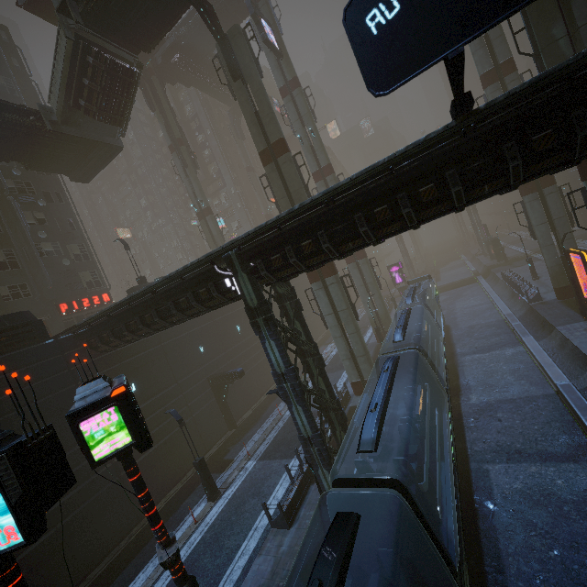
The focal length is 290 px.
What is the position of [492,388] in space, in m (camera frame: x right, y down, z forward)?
(12.52, 5.98, 18.50)

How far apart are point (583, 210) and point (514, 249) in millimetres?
9958

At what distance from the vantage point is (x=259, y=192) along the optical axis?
5247 cm

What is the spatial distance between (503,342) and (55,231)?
40650mm

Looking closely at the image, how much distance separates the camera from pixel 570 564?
8.90m

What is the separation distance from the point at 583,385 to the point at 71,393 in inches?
1096

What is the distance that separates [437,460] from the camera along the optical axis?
9.92 meters

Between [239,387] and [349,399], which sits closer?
[349,399]

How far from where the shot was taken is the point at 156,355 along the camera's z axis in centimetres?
2156

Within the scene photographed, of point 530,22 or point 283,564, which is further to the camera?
point 530,22

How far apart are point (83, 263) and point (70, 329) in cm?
1710

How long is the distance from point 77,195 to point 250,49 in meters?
78.9

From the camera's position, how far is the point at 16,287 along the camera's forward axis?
25250 mm

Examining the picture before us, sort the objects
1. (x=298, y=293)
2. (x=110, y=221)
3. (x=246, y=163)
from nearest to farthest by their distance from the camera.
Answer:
(x=298, y=293) < (x=246, y=163) < (x=110, y=221)

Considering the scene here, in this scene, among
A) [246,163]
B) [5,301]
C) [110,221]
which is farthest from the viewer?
[110,221]

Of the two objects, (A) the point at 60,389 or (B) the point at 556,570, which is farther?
(A) the point at 60,389

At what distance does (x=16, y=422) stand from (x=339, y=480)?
53.2ft

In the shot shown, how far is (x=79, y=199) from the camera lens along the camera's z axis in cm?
7675

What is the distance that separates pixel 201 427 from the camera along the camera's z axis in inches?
908

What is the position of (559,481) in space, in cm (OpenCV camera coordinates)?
(1035, 728, 1140)

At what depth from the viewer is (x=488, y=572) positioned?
31.2ft

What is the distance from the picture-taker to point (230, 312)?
2994 centimetres

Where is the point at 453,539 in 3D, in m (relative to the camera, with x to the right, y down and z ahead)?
(4.24, 6.52, 7.77)
